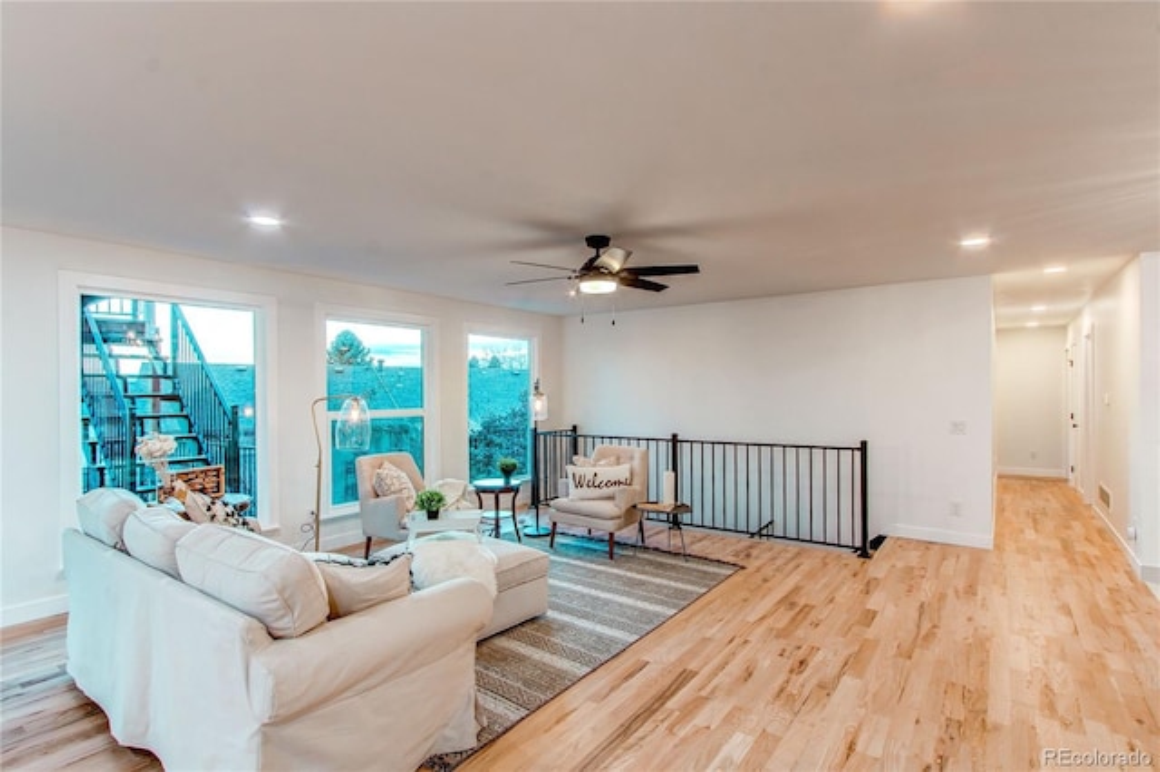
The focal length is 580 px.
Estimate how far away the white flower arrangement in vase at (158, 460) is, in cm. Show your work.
Edges: (163, 434), (164, 487)
Actual span ~ 35.8 cm
Span in pixels = sqrt((164 - 163)**2 + (487 - 434)**2) = 53 px
Distance = focal length * actual span / span in pixels = 580 * 35.8 / 53 = 391.8 cm
